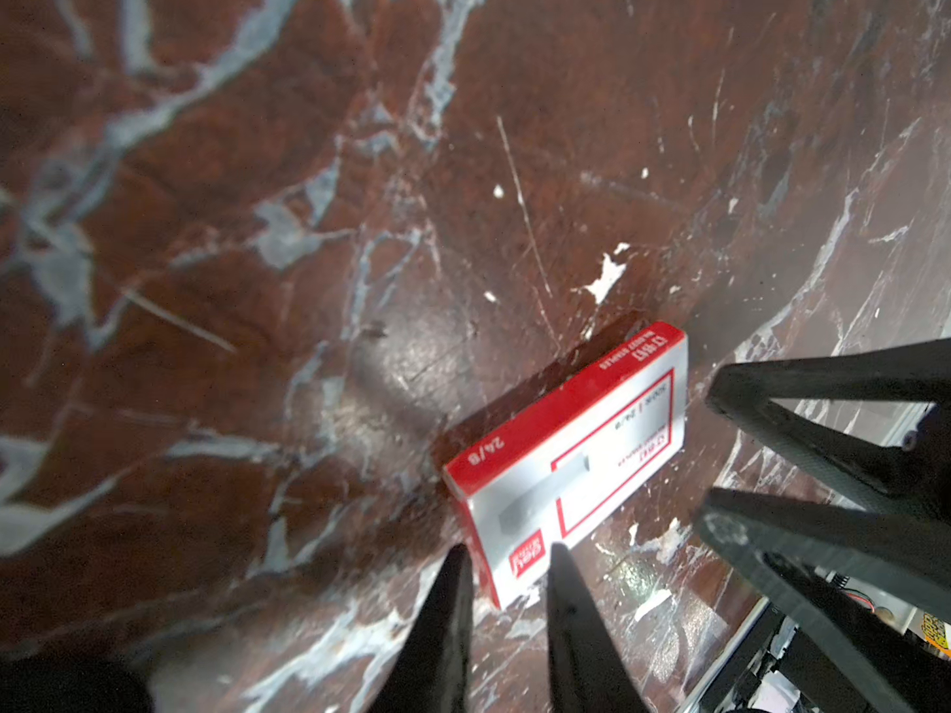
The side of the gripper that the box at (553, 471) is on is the right.
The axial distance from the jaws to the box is 1 centimeter.
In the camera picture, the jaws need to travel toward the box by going up.
